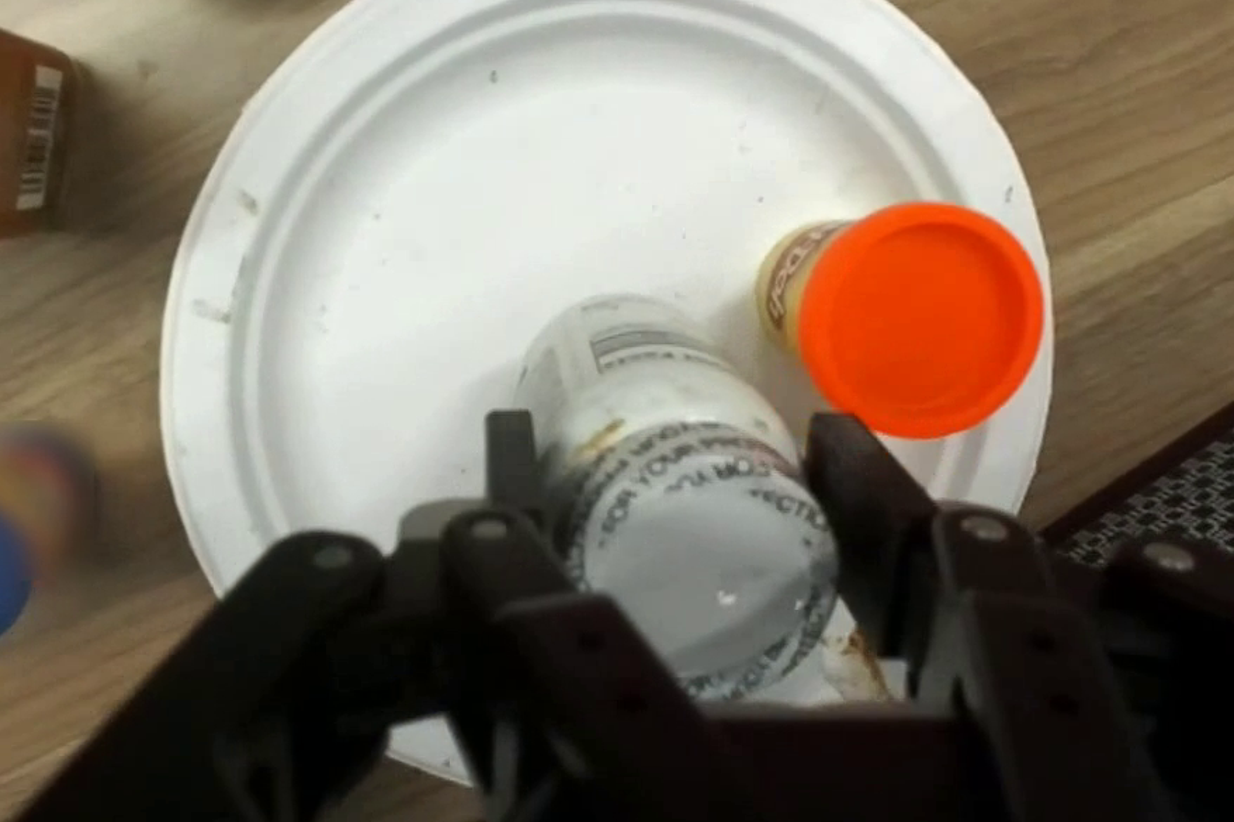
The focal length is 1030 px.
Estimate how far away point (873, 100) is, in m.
0.247
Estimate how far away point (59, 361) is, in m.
0.250
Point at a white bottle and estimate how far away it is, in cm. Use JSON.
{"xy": [699, 537], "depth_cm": 14.2}
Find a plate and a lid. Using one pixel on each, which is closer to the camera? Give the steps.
Plate: at (617, 92), depth ≈ 25.3 cm
Lid: at (924, 298), depth ≈ 21.7 cm
Depths: 21.7 < 25.3
Closer to the camera: lid
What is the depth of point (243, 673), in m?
0.098
